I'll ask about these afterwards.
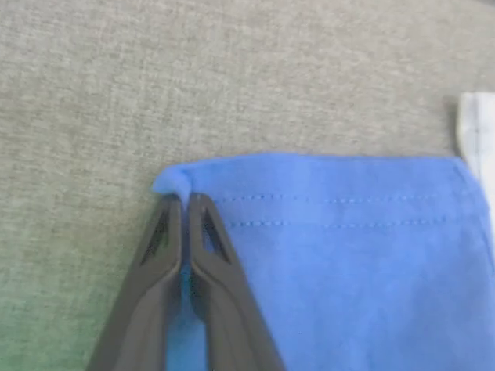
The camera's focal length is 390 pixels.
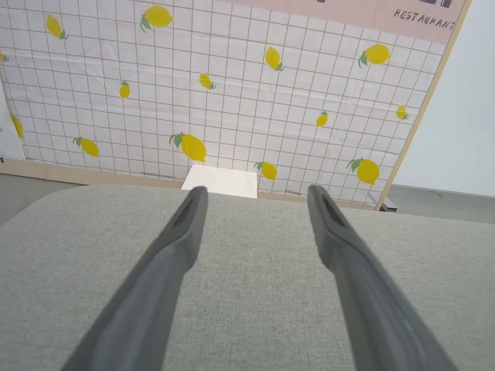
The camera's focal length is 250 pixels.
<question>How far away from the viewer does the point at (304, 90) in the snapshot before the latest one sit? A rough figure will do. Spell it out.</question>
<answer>one hundred twenty-eight millimetres</answer>
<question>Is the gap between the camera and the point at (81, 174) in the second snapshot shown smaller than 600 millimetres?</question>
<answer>nope</answer>
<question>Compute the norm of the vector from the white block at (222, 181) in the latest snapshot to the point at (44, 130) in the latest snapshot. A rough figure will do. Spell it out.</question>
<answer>six hundred four millimetres</answer>
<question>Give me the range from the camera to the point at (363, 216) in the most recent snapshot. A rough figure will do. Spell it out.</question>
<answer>three hundred fifty-two millimetres</answer>
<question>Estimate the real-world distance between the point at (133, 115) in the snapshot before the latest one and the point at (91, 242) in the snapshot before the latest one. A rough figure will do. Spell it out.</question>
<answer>thirty-eight millimetres</answer>
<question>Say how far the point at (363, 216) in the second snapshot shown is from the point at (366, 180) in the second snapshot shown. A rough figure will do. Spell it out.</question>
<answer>five hundred ninety millimetres</answer>
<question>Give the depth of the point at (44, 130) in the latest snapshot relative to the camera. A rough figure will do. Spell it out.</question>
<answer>seven hundred ninety-nine millimetres</answer>
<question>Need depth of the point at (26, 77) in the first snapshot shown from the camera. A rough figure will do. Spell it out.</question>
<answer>ninety-five millimetres</answer>
